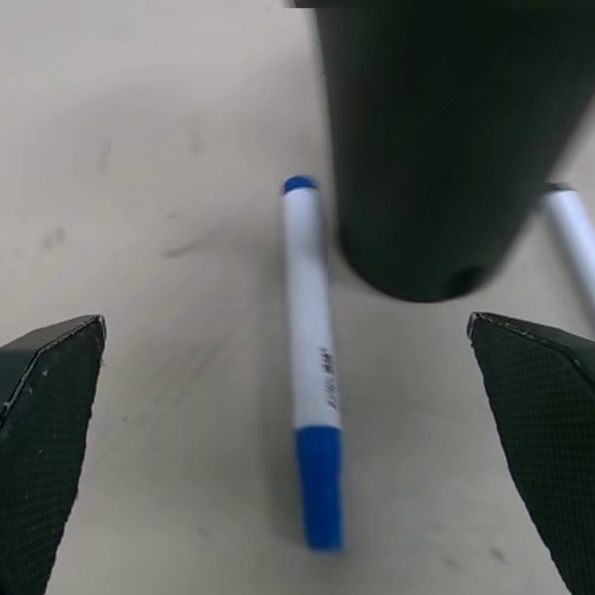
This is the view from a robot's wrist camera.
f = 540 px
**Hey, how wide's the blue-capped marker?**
13 millimeters

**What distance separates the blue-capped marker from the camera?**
165 millimeters

